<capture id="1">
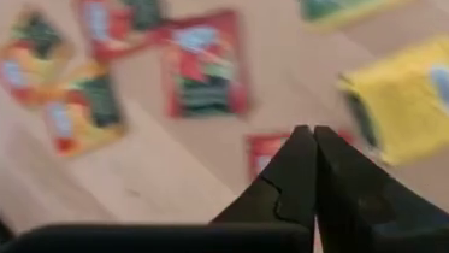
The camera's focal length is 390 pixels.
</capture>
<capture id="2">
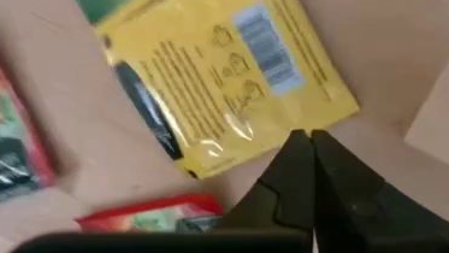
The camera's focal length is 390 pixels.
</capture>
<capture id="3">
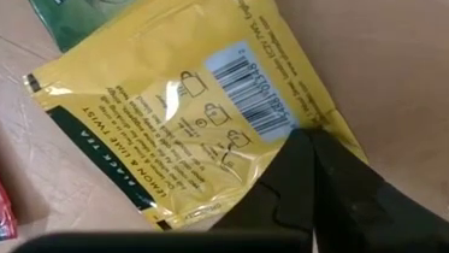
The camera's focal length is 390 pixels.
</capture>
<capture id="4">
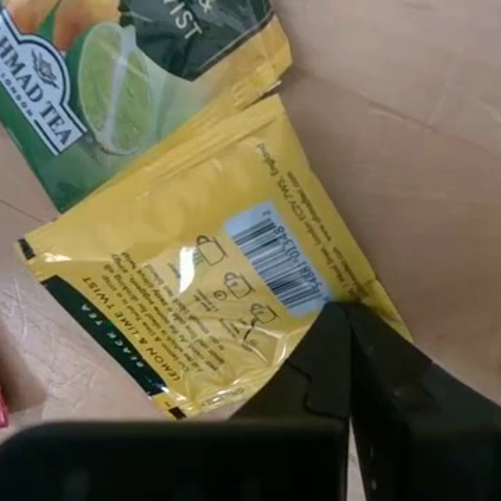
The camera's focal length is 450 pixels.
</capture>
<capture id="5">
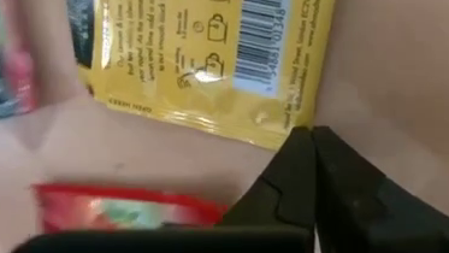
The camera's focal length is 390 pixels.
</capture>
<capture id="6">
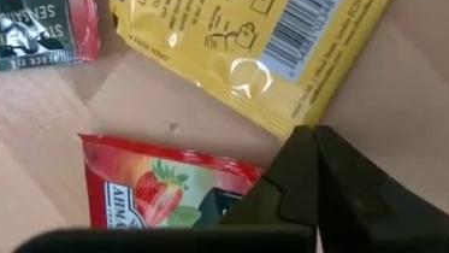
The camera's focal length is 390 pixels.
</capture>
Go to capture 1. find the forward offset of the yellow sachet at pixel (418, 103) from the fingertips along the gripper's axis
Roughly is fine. around 5 inches
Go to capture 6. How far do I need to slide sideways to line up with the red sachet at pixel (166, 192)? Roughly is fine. 2 inches left
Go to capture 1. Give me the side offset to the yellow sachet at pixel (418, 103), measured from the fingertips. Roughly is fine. 3 inches right
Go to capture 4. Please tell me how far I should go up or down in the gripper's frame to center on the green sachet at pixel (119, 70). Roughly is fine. 2 inches up
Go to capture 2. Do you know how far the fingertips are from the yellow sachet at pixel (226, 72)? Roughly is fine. around 2 inches
